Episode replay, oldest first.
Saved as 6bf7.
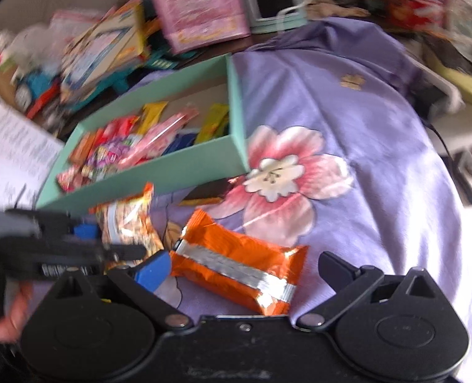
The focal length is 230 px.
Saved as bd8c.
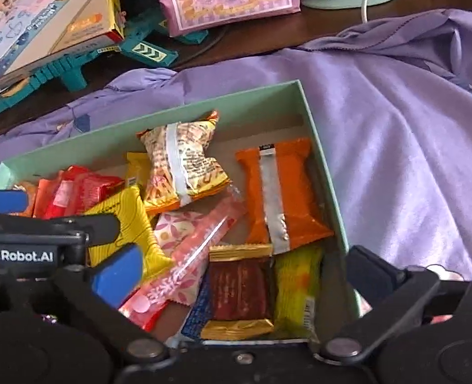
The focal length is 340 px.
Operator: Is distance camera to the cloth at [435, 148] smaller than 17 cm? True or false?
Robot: false
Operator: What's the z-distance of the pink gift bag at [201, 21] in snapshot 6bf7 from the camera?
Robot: Around 46.4 cm.
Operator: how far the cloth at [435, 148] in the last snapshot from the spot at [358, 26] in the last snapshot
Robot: 22.0 cm
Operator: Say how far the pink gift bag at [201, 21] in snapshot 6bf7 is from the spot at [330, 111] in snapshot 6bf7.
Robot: Around 43.4 cm, point to point.
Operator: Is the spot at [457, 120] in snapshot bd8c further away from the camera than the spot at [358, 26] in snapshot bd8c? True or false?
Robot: false
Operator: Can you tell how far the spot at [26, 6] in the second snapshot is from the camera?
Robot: Somewhere near 42.4 cm.
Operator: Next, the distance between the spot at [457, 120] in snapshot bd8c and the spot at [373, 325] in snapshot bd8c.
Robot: roughly 32.2 cm
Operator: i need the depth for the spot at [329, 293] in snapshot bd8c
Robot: About 23.3 cm.
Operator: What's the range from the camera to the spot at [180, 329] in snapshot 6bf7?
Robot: About 5.1 cm.
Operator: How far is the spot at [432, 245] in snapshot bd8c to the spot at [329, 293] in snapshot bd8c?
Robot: The distance is about 9.3 cm.
